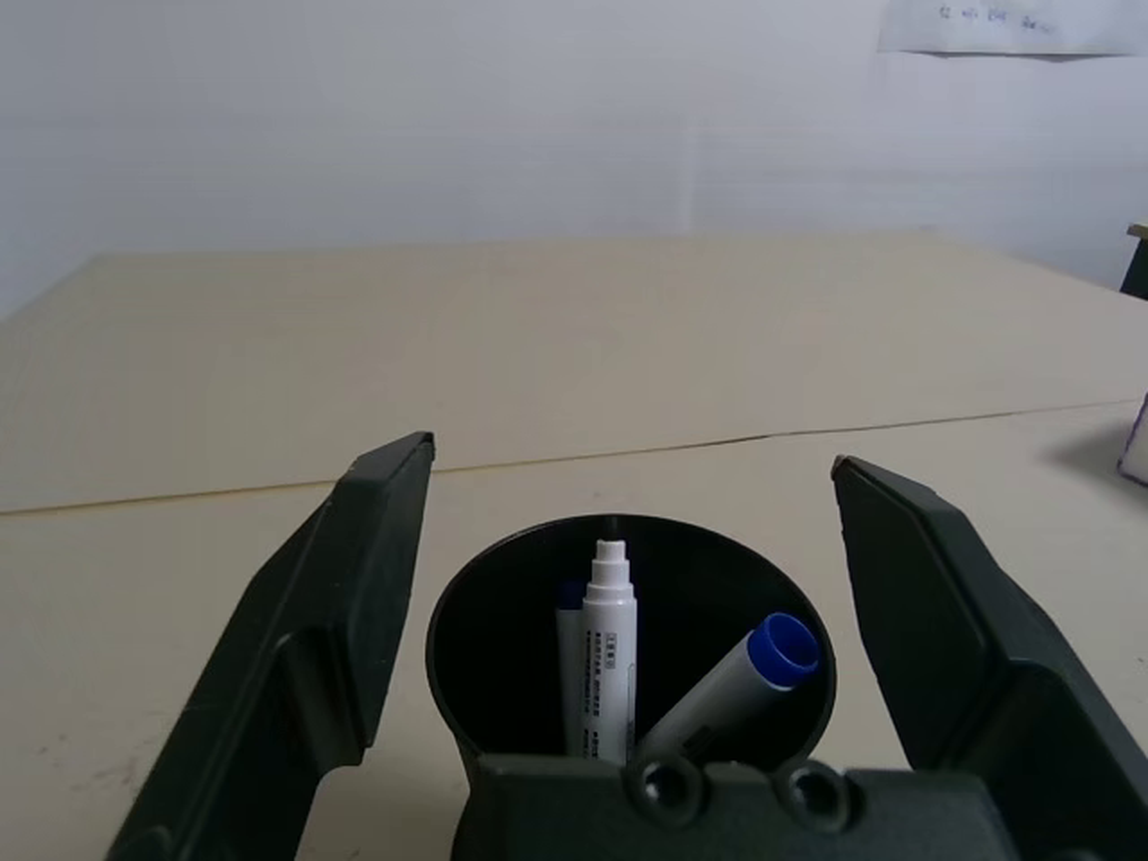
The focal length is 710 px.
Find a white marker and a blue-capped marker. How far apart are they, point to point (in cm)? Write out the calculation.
White marker: at (607, 608), depth ≈ 15.8 cm
Blue-capped marker: at (775, 655), depth ≈ 14.2 cm
Gap in the image plane ≈ 3.4 cm
Depth gap = 15.8 - 14.2 = 1.6 cm
Total distance = sqrt(gap in the image plane^2 + depth gap^2) = sqrt(3.4^2 + 1.6^2) = 3.8 cm
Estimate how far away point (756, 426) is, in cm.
44.9
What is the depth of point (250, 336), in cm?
59.3
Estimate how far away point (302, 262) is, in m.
0.783
